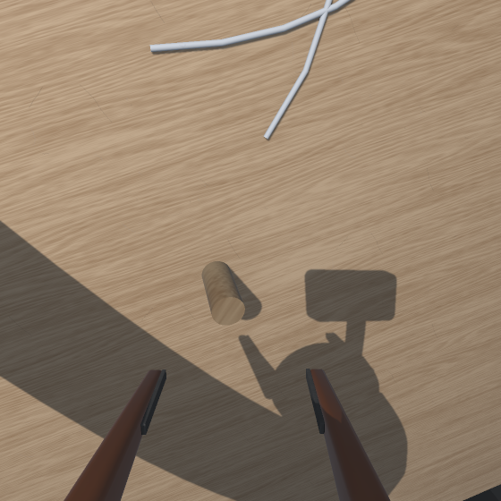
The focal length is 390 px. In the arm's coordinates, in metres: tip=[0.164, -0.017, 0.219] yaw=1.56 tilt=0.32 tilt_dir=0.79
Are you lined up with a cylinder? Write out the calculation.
Cylinder: pixel (222, 293)
Going straight down, the gripper lands at: (197, 236)
Offset right in the picture ≈ 0.010 m
Offset up in the picture ≈ -0.023 m
Picture right, in the arm's axes = (cos(yaw), sin(yaw)) = (cos(1.56), sin(1.56)) = (0.011, 1.000)
Picture up, in the arm's axes = (-sin(yaw), cos(yaw)) = (-1.000, 0.011)
Move = offset right × picture right + offset up × picture up = 0.010 × (0.011, 1.000) + (-0.023) × (-1.000, 0.011) = (0.023, 0.010) m
Target = tip + move = (0.164, -0.017) + (0.023, 0.010) = (0.187, -0.007) m
Length of the move = √(0.023² + 0.010²) = 0.025 m
Lined up (within 0.02 m)? 0.025 ≥ 0.02, so no
